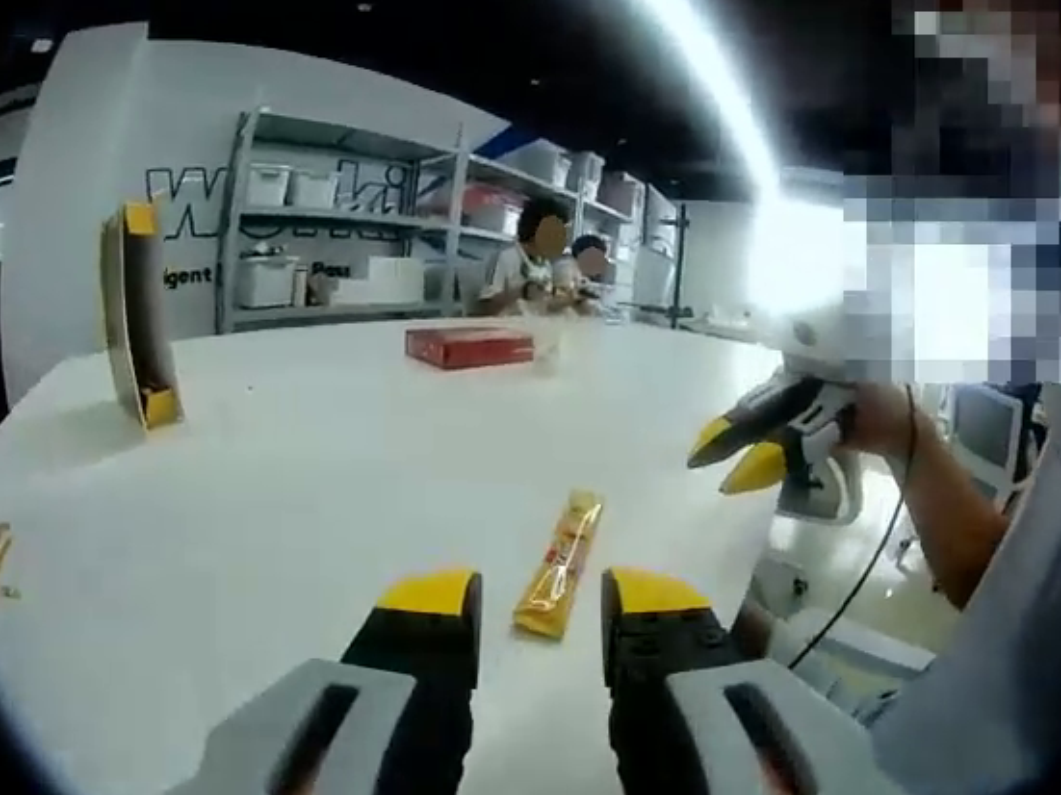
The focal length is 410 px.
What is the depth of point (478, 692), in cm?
15.0
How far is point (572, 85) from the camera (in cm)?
285.7
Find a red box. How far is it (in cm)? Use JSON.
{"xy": [461, 347], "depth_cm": 70.3}
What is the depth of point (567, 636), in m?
0.193
